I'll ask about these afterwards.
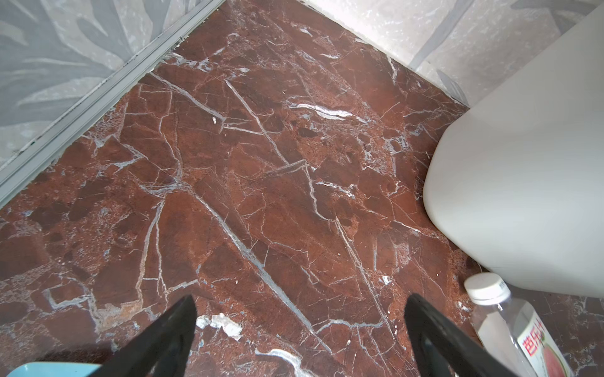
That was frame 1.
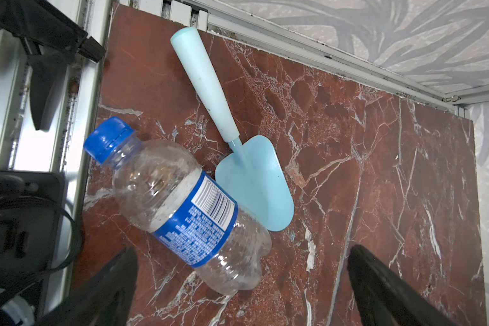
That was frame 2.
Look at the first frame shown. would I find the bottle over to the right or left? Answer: right
